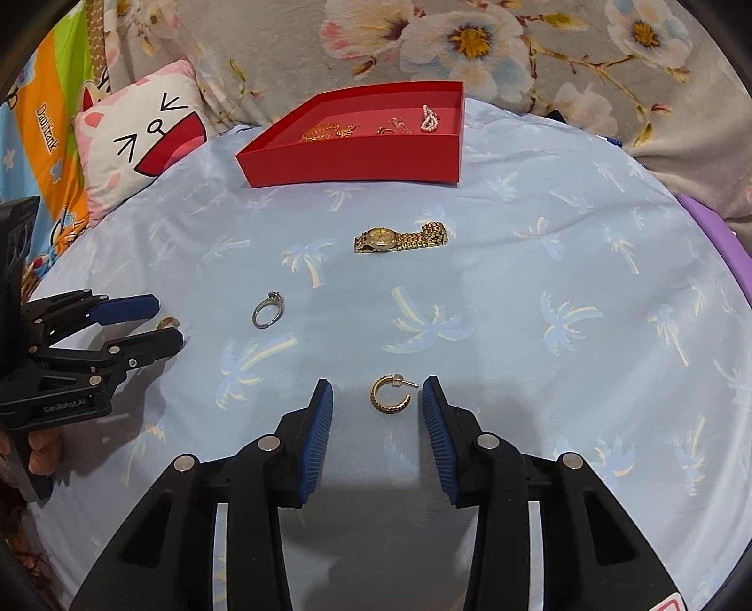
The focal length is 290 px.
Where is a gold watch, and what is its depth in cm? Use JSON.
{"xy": [399, 238], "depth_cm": 19.8}
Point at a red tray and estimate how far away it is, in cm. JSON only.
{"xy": [357, 162], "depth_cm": 24.9}
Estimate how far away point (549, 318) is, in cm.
14.7
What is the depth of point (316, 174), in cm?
27.1
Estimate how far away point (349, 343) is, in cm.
15.0
